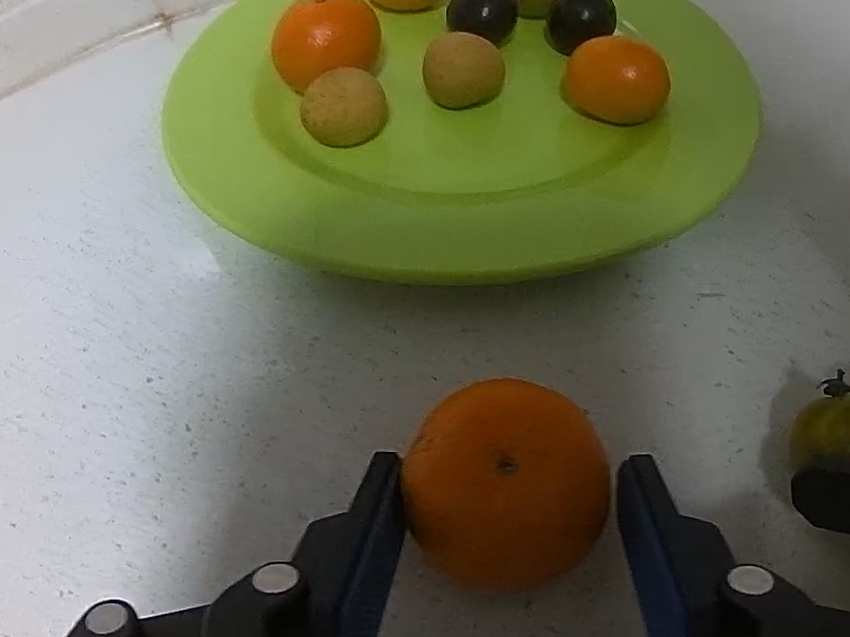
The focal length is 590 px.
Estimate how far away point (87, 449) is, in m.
0.125
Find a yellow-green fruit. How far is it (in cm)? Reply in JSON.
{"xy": [841, 423], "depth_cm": 11.8}
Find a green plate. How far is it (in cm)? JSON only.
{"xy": [516, 185], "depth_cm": 17.5}
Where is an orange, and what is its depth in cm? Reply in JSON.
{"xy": [506, 471], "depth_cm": 9.7}
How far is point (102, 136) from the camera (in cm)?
19.1
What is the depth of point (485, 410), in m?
0.104
